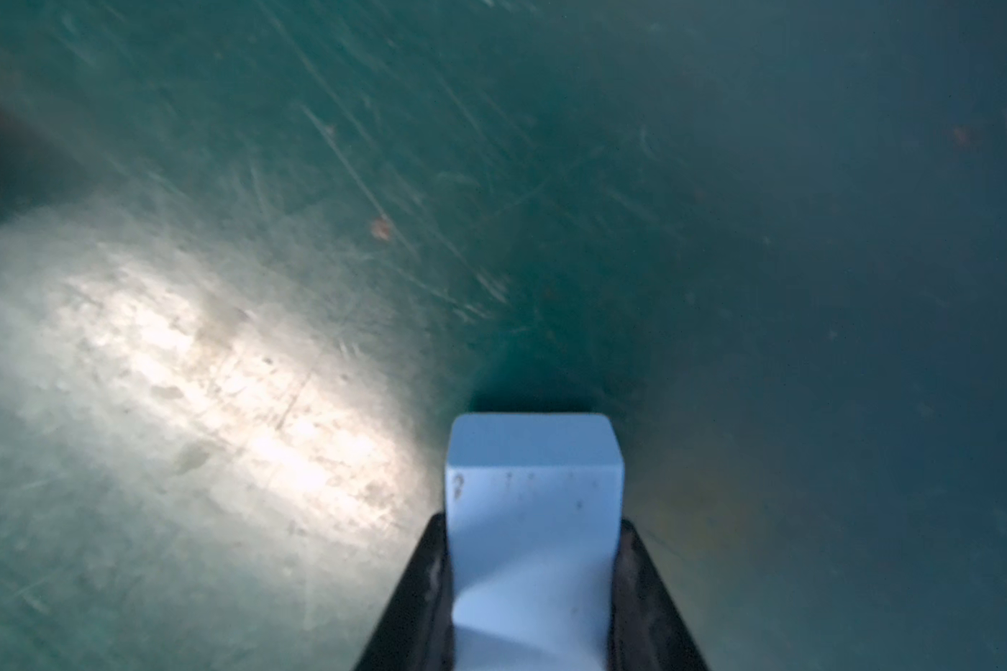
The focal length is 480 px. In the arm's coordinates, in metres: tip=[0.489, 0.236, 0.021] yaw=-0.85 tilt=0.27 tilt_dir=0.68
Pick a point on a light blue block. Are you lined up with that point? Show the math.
Light blue block: pixel (536, 471)
Spot straight below the gripper: (531, 571)
Offset right in the image ≈ -0.001 m
Offset up in the image ≈ 0.028 m
Image right, in the arm's axes = (cos(yaw), sin(yaw)) = (cos(-0.85), sin(-0.85)) = (0.660, -0.751)
Image up, in the arm's axes = (-sin(yaw), cos(yaw)) = (0.751, 0.660)
Move = offset right × image right + offset up × image up = -0.001 × (0.660, -0.751) + 0.028 × (0.751, 0.660) = (0.020, 0.019) m
Target = tip + move = (0.489, 0.236) + (0.020, 0.019) = (0.509, 0.255) m
Distance to move = √(0.020² + 0.019²) = 0.028 m
Lined up (within 0.02 m)? 0.028 ≥ 0.02, so no
